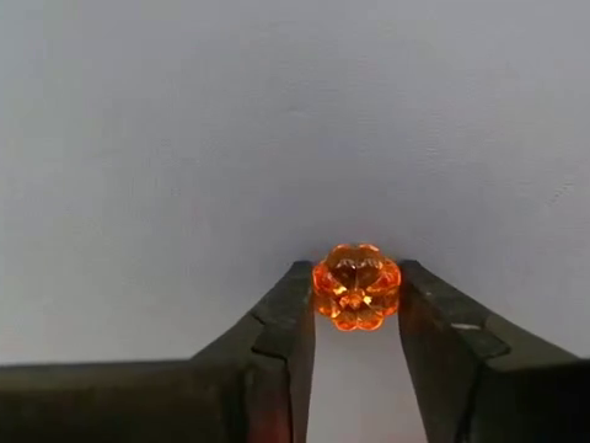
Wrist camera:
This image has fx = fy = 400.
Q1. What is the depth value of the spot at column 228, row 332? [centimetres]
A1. 6.8 centimetres

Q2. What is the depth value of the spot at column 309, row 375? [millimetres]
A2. 86 millimetres

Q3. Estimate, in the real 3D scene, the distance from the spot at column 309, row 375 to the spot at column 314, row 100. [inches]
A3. 2.5 inches

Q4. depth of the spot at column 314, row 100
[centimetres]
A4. 9.4 centimetres

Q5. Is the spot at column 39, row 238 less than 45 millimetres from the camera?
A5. nope

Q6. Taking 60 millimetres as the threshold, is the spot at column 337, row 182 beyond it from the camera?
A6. yep

